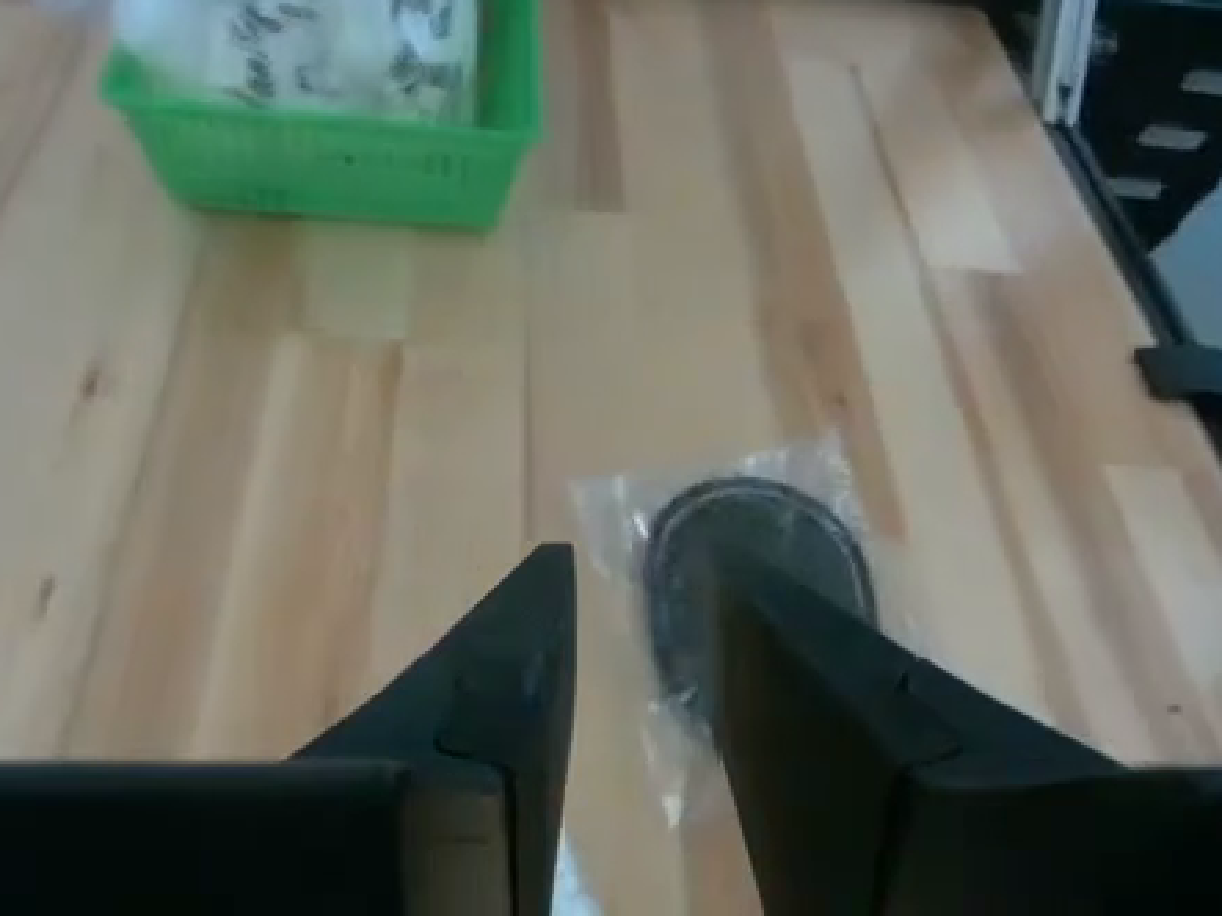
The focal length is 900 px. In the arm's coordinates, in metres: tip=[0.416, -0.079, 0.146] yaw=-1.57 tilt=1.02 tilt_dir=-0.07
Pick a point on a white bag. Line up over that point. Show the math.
White bag: at (693, 608)
Where the gripper would land: (542, 874)
Gap right in the image ≈ 0.045 m
Gap up in the image ≈ 0.076 m
Image right, in the arm's axes = (cos(yaw), sin(yaw)) = (cos(-1.57), sin(-1.57)) = (0.001, -1.000)
Image up, in the arm's axes = (-sin(yaw), cos(yaw)) = (1.000, 0.001)
Move = gap right · image right + gap up · image up = 0.045 · (0.001, -1.000) + 0.076 · (1.000, 0.001) = (0.076, -0.045) m
Goal = tip + move = (0.416, -0.079) + (0.076, -0.045) = (0.492, -0.124) m
Length of the move = √(0.076² + (-0.045)²) = 0.088 m
Lined up before moving (within 0.02 m)? 0.088 ≥ 0.02, so no
